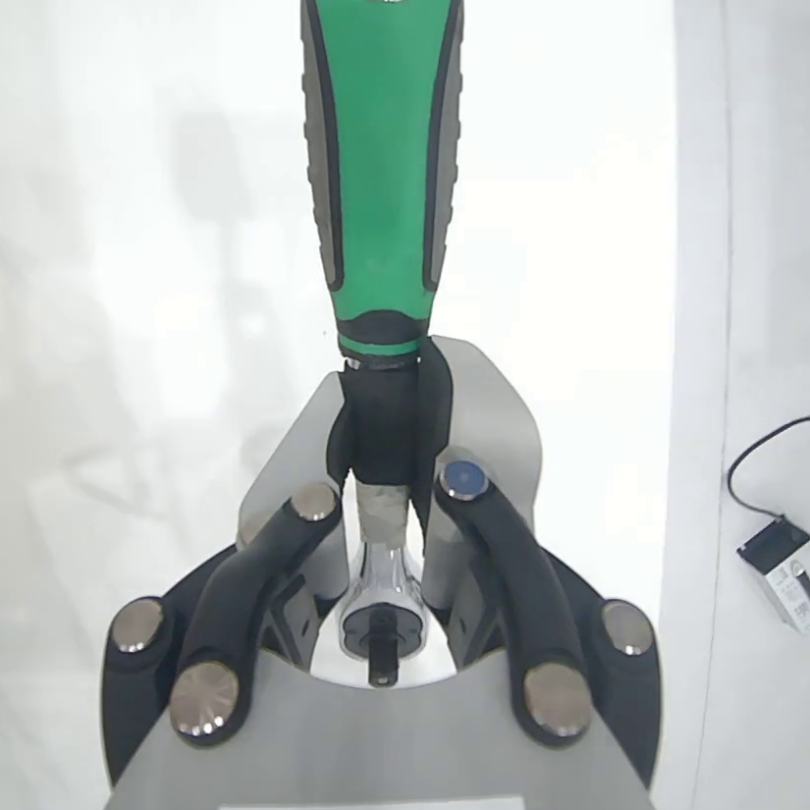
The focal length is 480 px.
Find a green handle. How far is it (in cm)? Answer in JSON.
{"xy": [380, 30], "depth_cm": 7.5}
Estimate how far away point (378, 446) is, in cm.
11.3
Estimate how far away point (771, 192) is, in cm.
75.8
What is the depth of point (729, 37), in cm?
71.1
